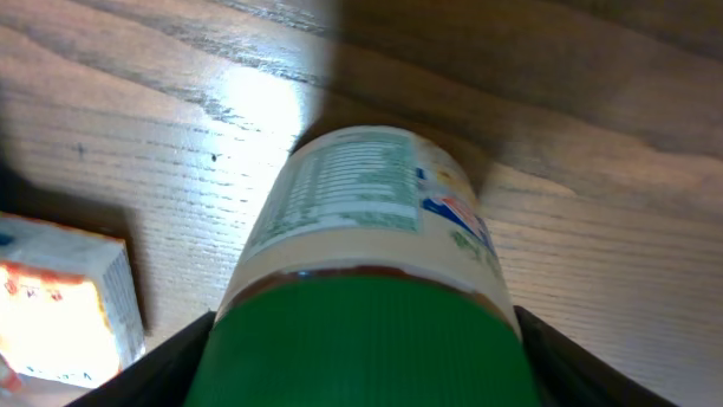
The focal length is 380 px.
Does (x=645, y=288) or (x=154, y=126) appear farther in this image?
(x=645, y=288)

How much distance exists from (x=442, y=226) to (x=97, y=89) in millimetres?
111

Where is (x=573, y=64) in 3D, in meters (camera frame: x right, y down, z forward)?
(0.056, -0.037, 0.100)

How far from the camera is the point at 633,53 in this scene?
3.85 inches

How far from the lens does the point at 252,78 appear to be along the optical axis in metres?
0.11

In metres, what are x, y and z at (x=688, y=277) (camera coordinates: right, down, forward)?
(0.119, 0.027, 0.140)

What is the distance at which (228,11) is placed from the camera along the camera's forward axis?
0.10 m

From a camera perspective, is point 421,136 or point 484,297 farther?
point 421,136

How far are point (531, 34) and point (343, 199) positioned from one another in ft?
0.21

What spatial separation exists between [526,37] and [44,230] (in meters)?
0.18

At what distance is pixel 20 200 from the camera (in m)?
0.14

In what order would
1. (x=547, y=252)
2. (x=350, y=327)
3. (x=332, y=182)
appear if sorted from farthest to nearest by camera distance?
1. (x=547, y=252)
2. (x=332, y=182)
3. (x=350, y=327)

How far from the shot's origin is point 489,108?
0.358ft

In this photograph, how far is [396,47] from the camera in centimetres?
10.2

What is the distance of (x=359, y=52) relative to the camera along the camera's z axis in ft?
0.34

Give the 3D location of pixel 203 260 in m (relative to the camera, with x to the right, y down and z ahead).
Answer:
(-0.064, 0.023, 0.155)

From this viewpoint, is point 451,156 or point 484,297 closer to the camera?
point 484,297

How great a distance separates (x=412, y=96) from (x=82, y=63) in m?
0.10

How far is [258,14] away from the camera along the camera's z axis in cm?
9.9

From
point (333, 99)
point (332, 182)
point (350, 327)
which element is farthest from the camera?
point (333, 99)

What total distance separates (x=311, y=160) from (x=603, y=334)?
145mm

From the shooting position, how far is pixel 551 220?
0.13 meters
